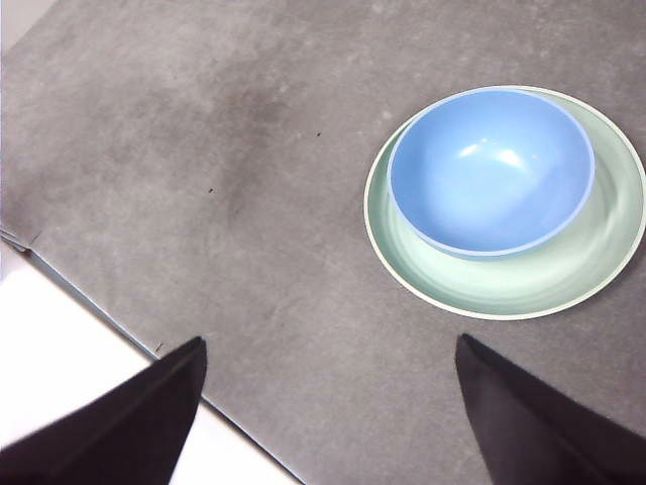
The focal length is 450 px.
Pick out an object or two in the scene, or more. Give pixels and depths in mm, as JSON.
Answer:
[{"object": "bowl", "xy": [492, 167], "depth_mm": 378}]

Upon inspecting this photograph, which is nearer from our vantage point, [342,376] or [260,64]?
[342,376]

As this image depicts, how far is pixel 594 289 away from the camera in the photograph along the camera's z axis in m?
0.297

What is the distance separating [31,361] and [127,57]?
385mm

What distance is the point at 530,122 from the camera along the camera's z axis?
34.6cm

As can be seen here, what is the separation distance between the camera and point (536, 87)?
0.402 m

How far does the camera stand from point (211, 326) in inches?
15.44

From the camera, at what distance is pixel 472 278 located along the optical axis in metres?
0.342

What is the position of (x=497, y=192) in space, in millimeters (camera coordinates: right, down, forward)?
(134, -39, 368)

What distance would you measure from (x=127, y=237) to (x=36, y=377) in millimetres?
150

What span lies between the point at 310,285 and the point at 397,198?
0.348 feet

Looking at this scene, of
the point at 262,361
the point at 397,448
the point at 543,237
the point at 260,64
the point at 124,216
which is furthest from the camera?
the point at 260,64

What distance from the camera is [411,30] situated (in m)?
0.470

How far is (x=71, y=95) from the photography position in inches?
23.17

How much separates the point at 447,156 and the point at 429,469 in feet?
0.784

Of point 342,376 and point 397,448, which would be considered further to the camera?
point 342,376

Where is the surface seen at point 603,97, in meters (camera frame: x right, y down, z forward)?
(0.226, -0.120, 0.381)

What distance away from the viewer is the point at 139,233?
1.503 ft
